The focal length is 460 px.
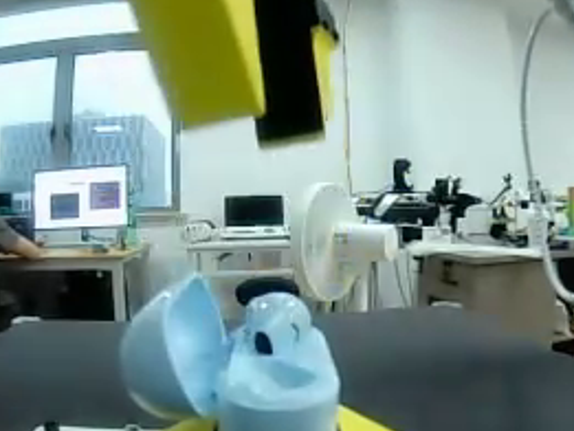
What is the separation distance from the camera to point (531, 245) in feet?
4.99

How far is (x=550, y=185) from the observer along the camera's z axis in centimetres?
297.9

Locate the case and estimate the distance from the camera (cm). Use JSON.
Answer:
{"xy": [276, 410], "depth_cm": 8.0}

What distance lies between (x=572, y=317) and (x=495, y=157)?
1.60 meters

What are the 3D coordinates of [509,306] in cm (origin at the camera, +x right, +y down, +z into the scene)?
(72.6, 29.0, 136.6)

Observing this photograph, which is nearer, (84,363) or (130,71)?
(84,363)

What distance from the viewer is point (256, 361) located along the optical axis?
0.298 feet

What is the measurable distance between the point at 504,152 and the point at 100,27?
286.4cm

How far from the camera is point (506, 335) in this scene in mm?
509

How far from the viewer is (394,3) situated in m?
2.90

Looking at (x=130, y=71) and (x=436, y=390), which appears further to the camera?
(x=130, y=71)

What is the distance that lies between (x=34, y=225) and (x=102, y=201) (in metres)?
0.44

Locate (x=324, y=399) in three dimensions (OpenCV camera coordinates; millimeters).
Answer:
(7, 35, 84)

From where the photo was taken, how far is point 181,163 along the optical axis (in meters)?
2.78

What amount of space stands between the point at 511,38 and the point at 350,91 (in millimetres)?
1361

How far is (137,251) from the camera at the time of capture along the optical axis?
2233 mm

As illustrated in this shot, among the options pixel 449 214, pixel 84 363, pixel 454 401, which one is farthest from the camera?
pixel 449 214

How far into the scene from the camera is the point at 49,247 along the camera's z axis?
2.15m
